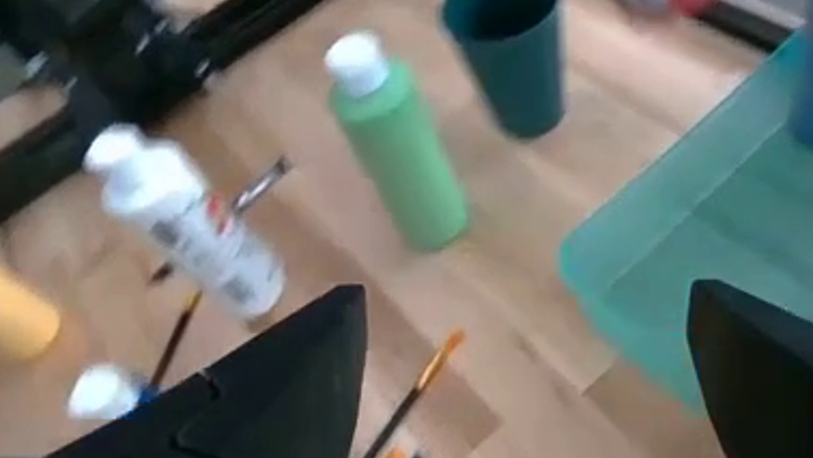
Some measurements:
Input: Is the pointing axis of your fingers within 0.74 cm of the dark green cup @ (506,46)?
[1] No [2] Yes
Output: 1
